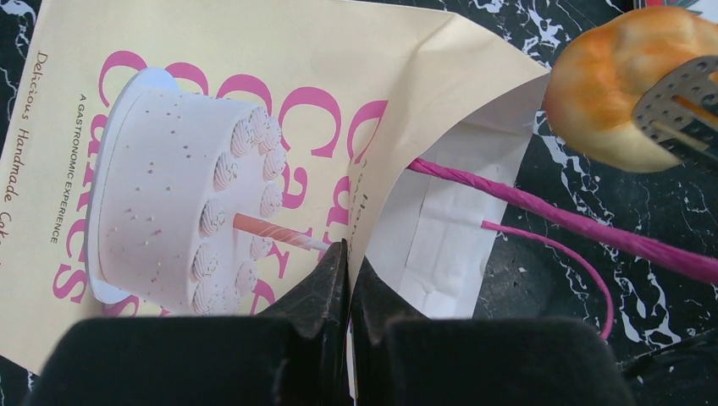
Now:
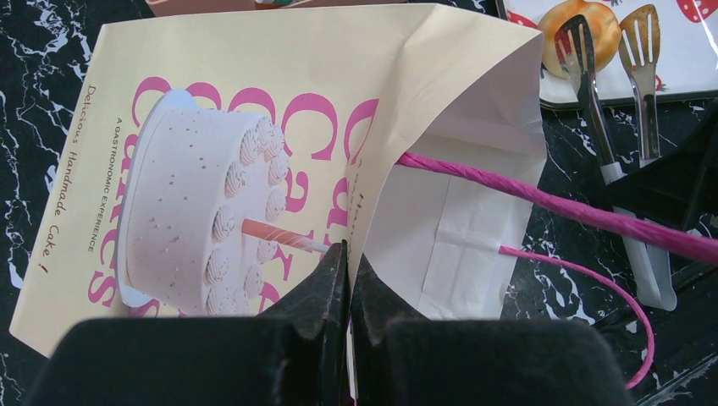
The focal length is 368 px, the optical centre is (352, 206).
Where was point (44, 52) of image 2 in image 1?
out of view
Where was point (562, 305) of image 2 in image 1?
[642, 316]
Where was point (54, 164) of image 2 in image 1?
hidden
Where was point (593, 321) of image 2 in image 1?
[678, 340]
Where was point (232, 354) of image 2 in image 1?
on the gripper
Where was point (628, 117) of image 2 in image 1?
out of view
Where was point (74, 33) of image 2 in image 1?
out of view
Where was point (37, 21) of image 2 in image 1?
out of view
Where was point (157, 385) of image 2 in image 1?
on the gripper
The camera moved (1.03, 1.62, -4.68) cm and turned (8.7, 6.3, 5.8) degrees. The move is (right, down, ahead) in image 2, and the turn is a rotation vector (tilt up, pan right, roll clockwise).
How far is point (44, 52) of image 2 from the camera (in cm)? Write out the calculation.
Match in image 1: out of view, so can't triangulate
Depth ~ 36.8 cm
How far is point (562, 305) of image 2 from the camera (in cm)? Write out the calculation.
Match in image 1: (642, 316)
Lens distortion: small
Without the rotation = (642, 316) rotated by (-8.7, -6.3, -5.8) degrees = (606, 341)
Disparity in x = 606 - 562 = 44 px
Pixels from centre = 606 - 352 = 254 px
Depth = (focal length * move right - pixels from centre * move ahead) / disparity = (368 * 1.03 - 254 * (-4.68)) / 44 = (379.04 - (-1188.72)) / 44 = 1567.76 / 44 = 35.6 cm
